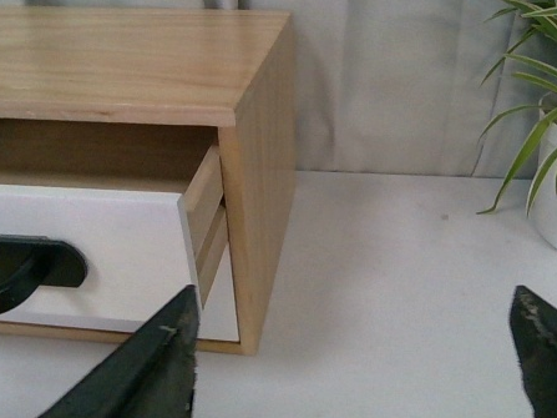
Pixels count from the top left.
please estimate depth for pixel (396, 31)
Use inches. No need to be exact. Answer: Estimated at 20 inches.
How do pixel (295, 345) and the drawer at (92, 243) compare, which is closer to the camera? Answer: The drawer at (92, 243) is the nearer one.
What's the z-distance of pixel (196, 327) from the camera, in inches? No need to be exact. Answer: Estimated at 4 inches.
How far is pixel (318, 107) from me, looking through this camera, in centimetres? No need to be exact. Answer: The camera is 58 centimetres from pixel (318, 107).
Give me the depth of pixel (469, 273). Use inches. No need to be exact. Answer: Estimated at 19 inches.
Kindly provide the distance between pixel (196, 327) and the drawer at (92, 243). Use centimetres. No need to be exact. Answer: 16 centimetres
